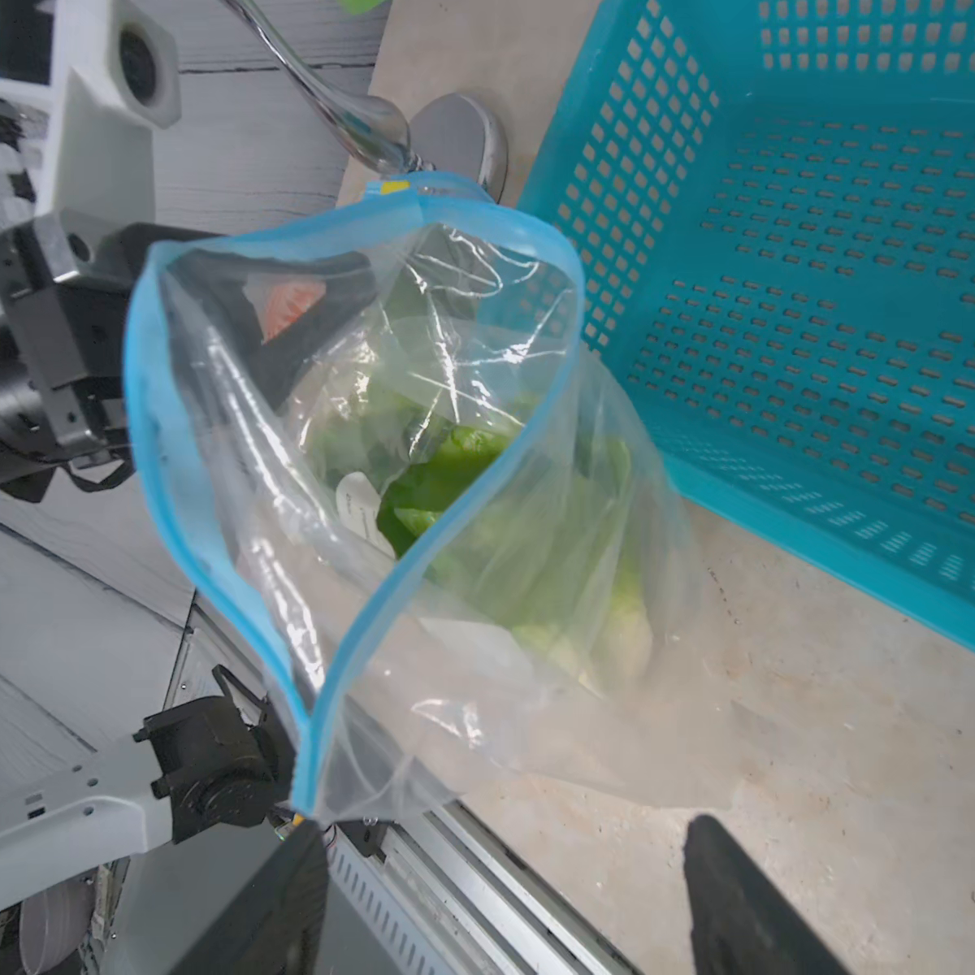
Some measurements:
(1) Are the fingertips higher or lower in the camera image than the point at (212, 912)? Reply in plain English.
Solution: The fingertips are higher in the camera image.
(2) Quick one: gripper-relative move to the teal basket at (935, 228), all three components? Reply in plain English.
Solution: 21.4 cm to the right, 8.4 cm up and 24.9 cm forward, relative to the hand.
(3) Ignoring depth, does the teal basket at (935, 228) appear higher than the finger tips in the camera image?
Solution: Yes.
